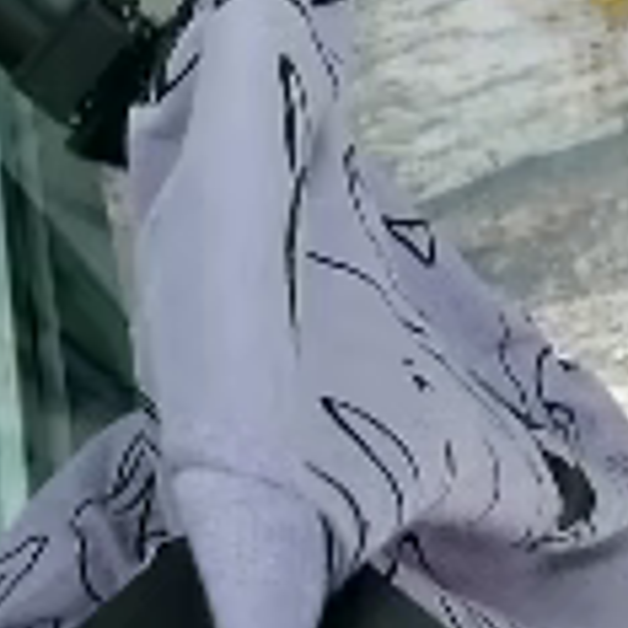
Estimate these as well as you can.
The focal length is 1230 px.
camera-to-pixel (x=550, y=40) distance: 77.2 cm
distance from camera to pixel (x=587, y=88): 72.6 cm
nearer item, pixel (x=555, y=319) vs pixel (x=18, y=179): Pixel (x=555, y=319)
